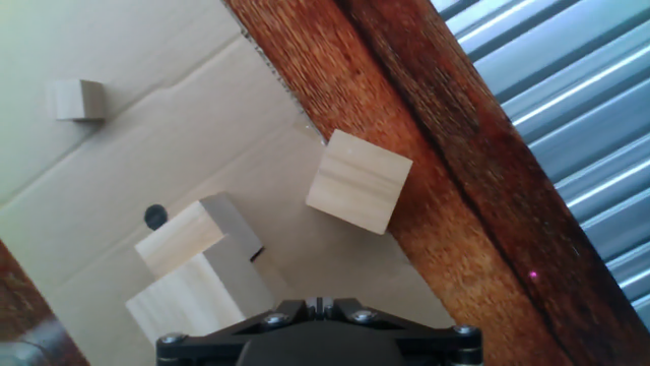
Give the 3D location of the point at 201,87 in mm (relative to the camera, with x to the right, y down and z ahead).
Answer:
(-106, -76, 386)

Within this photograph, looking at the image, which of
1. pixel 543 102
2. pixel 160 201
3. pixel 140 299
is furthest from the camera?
pixel 160 201

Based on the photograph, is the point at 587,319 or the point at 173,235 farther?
the point at 587,319

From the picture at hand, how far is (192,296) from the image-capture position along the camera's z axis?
277 mm

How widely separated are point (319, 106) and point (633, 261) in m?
0.288

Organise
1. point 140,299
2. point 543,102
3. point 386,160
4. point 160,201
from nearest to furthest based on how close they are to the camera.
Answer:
point 140,299 < point 386,160 < point 543,102 < point 160,201

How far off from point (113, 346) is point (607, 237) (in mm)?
436

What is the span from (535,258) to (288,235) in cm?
20.7

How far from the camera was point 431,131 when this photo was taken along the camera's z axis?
380 millimetres

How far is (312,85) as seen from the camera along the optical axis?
1.261ft

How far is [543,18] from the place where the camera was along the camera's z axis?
366mm

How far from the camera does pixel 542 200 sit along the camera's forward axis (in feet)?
1.240

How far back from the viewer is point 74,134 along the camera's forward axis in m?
0.399

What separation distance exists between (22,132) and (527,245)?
444mm

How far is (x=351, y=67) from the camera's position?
1.247 ft

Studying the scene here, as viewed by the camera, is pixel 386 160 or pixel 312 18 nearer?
pixel 386 160

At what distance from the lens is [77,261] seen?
41.0 centimetres

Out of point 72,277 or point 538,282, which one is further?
point 72,277

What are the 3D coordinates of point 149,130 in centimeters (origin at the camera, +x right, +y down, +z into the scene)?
(-15.2, -4.1, 39.3)

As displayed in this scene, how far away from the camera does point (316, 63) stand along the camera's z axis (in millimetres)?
382

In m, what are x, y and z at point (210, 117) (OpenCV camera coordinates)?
(-0.099, -0.052, 0.388)

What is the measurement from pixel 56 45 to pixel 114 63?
5.3 cm

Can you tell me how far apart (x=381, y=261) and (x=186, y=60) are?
0.772 ft
